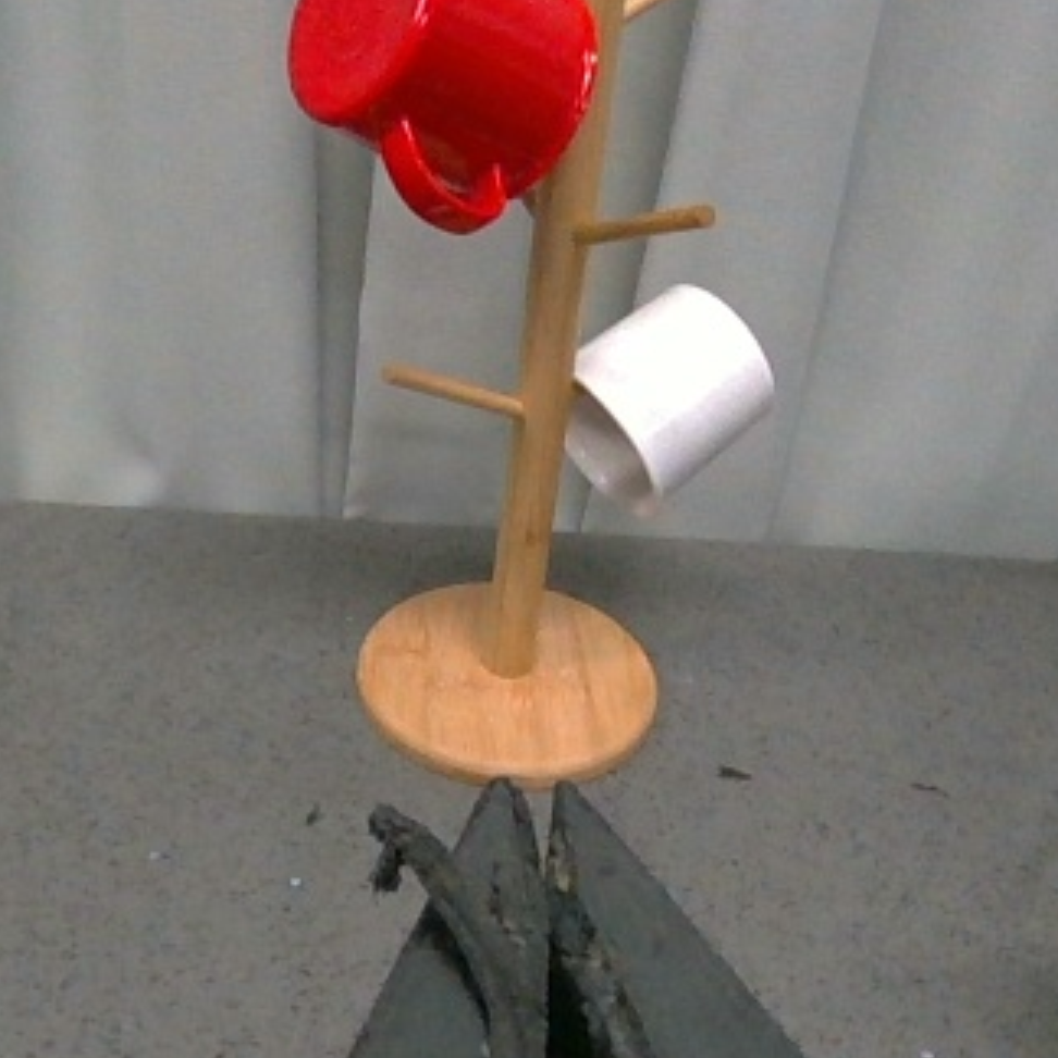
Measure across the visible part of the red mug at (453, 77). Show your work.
True size ≈ 9.2 cm
Endpoints: (299, 0), (571, 136)
Size in pixels = √((571 - 299)² + (136 - 0)²) = 304 px
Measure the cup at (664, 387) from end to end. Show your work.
True size ≈ 9.1 cm
Endpoints: (576, 465), (741, 321)
Size in pixels = √((741 - 576)² + (465 - 321)²) = 219 px
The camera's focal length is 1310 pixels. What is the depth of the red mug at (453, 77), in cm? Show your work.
Depth = focal length · true size / size in pixels = 1310 · 9.2 / 304 = 39.6 cm
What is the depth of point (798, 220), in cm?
58.3
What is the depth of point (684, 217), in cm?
39.6
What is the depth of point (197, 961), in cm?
43.8
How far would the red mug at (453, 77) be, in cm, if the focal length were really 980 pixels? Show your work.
Depth = focal length · true size / size in pixels = 980 · 9.2 / 304 = 29.7 cm
